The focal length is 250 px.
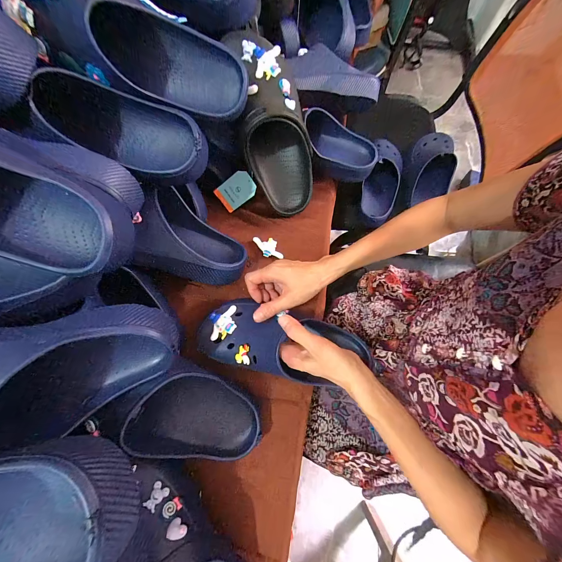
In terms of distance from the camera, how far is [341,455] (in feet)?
1.433

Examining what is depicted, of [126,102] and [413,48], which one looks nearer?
[126,102]

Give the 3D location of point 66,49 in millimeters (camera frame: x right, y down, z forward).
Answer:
(-248, -267, 290)

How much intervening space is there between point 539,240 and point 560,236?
0.049 feet

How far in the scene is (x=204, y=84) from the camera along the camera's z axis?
347 millimetres

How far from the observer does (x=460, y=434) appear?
238 millimetres

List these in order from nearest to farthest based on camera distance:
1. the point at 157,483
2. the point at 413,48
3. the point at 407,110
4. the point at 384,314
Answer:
the point at 157,483
the point at 384,314
the point at 407,110
the point at 413,48

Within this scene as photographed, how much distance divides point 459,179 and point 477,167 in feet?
0.335

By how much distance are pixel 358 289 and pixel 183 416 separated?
1.235ft

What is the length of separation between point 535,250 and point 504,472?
0.185 meters

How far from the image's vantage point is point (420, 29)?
1423 millimetres

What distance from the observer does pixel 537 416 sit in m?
0.184

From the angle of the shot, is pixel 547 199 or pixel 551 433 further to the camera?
pixel 547 199

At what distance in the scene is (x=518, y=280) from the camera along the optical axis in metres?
0.236

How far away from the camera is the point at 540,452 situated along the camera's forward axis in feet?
0.570

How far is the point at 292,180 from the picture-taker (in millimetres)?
464

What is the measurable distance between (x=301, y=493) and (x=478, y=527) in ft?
2.626

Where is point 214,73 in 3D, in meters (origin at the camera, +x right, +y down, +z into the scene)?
(-0.089, -0.278, 0.339)

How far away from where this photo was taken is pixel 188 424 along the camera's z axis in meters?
0.344

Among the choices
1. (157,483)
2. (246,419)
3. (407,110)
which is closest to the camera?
(157,483)

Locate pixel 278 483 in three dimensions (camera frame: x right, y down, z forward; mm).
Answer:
(-4, 289, 360)

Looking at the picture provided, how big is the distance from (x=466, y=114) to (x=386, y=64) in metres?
0.786

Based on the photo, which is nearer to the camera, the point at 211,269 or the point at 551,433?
the point at 551,433
